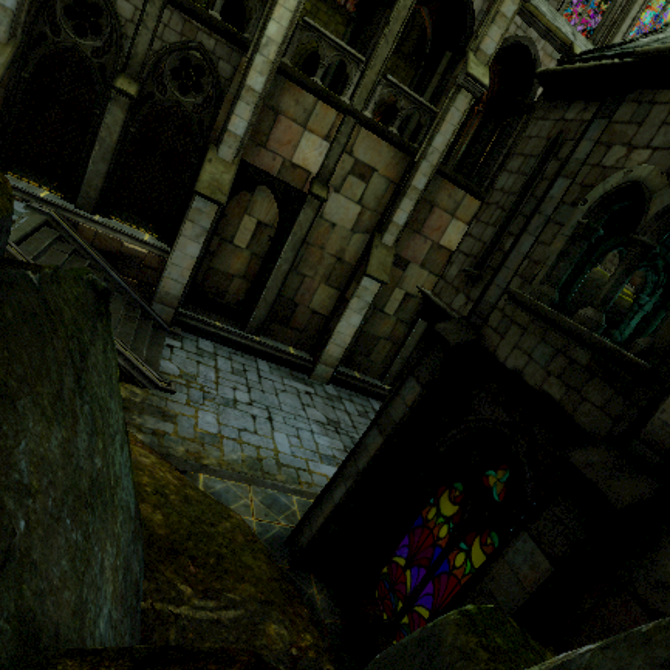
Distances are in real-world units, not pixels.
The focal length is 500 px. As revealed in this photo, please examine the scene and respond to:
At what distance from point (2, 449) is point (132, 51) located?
15231mm

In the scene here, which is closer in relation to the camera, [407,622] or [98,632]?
[98,632]

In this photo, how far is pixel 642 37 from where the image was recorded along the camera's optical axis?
7989 millimetres

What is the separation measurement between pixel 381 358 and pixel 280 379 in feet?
15.9

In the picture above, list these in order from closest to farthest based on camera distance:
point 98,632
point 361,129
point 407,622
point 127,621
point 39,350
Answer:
point 39,350 < point 98,632 < point 127,621 < point 407,622 < point 361,129

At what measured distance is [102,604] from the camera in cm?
348

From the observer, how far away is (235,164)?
15.7 m

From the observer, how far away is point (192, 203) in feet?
50.1

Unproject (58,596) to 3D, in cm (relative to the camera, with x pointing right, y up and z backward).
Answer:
(-148, -140, -261)

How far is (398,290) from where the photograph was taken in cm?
1911

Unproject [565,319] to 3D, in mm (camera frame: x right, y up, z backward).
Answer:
(2871, 180, -6079)

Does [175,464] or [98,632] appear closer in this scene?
[98,632]

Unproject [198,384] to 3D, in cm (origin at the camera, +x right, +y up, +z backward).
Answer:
(-383, -144, -1408)

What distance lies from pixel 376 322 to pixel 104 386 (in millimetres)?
15766

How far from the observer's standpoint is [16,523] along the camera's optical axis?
90.1 inches

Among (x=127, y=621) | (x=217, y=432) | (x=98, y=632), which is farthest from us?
(x=217, y=432)

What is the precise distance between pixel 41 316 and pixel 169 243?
14.0m

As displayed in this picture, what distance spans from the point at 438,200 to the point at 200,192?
8315 mm

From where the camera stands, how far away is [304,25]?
15.0m

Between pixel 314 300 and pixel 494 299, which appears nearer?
pixel 494 299

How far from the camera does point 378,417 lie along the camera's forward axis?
8.64 meters

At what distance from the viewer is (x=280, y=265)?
17.4 meters

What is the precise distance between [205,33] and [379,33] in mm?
5256
